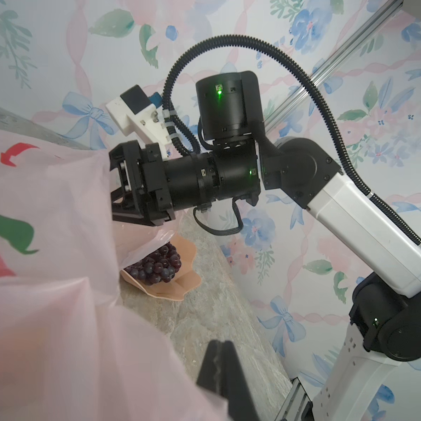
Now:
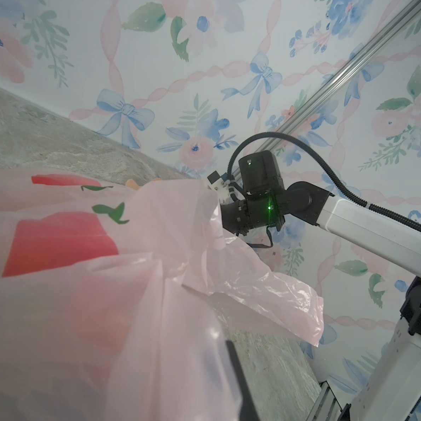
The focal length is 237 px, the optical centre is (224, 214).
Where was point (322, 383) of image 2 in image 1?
[293, 379]
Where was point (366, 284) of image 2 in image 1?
[331, 282]
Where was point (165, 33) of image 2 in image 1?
[134, 40]
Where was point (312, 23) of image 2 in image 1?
[277, 38]
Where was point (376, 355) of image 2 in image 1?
[342, 348]
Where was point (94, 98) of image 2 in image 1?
[60, 101]
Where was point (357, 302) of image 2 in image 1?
[323, 299]
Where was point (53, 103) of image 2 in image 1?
[15, 105]
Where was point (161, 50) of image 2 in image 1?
[130, 55]
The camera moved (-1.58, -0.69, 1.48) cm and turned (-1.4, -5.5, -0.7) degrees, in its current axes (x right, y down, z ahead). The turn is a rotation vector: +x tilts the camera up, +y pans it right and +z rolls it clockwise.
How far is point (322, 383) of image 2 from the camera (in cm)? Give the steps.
Same point in image 1: (293, 379)
Lens distortion: small, but non-square pixels can throw off triangulation
Estimated depth ≈ 72.7 cm
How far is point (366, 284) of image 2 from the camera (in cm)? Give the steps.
Same point in image 1: (331, 282)
Lens distortion: small, but non-square pixels can throw off triangulation
Estimated depth ≈ 70.2 cm
